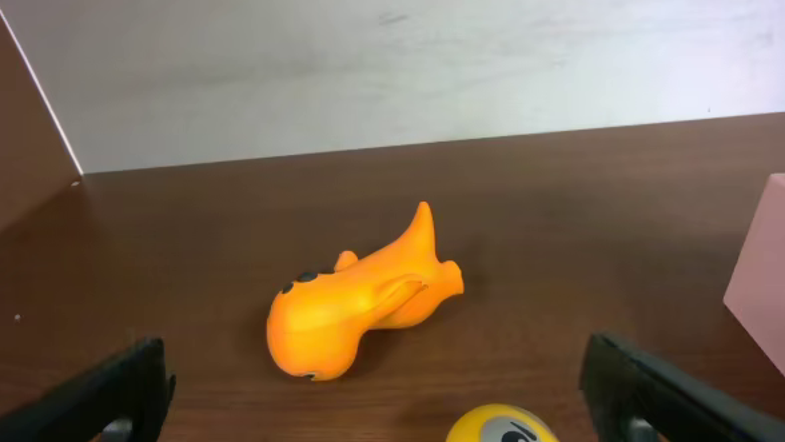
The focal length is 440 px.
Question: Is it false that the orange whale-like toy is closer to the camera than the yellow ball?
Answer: Yes.

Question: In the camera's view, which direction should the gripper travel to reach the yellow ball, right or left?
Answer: Right.

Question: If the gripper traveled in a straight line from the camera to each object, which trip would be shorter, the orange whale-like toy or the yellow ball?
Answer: The yellow ball.

